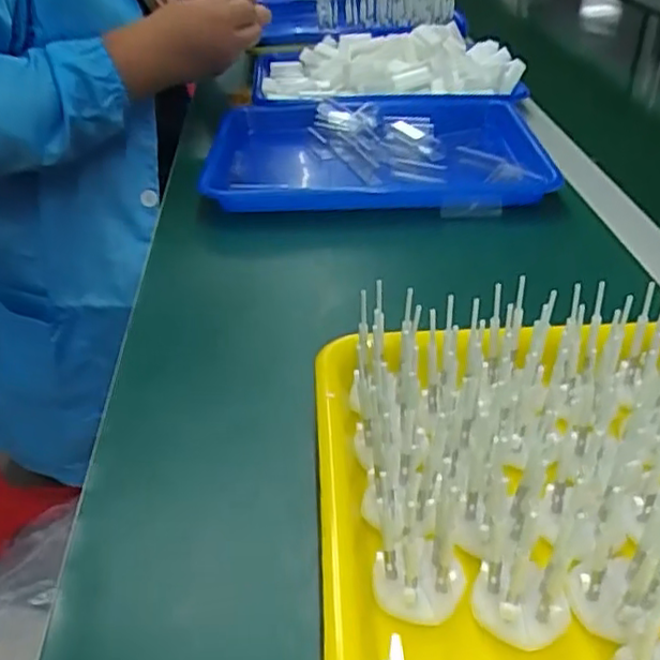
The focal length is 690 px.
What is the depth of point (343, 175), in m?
0.70
